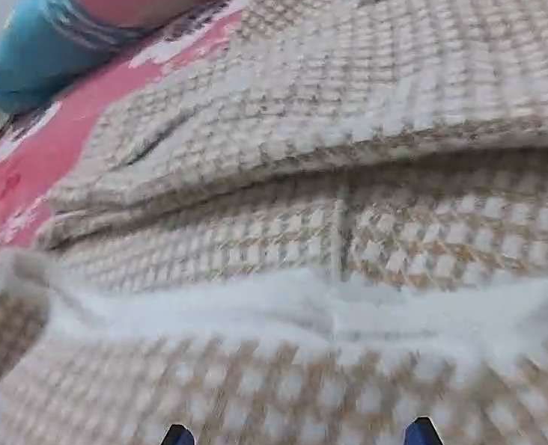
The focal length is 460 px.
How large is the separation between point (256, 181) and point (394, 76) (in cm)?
9.4

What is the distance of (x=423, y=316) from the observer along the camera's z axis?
152 millimetres

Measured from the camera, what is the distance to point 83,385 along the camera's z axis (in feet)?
0.680

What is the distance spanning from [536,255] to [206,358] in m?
0.131

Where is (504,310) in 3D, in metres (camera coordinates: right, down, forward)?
(0.077, 0.027, 0.138)

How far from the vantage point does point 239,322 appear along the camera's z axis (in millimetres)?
184

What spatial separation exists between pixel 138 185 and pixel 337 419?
0.659 ft

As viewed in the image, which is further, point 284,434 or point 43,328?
point 43,328

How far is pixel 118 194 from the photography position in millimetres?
302

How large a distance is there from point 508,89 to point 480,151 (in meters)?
0.032

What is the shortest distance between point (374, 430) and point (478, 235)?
0.083 m

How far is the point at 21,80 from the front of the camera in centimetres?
85.8

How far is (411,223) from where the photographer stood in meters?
0.180

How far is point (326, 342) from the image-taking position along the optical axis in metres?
0.157

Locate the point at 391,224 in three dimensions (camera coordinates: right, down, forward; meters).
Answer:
(0.047, 0.000, 0.183)

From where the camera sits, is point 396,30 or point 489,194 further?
point 396,30

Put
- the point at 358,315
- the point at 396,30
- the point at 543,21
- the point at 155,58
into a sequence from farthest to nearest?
1. the point at 155,58
2. the point at 396,30
3. the point at 543,21
4. the point at 358,315

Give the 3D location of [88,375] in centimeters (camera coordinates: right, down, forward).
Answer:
(-9.4, 7.3, 20.9)

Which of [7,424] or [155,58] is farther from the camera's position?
[155,58]

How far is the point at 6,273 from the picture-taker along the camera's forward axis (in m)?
0.282

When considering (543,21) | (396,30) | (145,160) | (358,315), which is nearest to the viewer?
(358,315)

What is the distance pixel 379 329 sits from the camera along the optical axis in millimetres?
156

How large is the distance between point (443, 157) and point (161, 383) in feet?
0.499
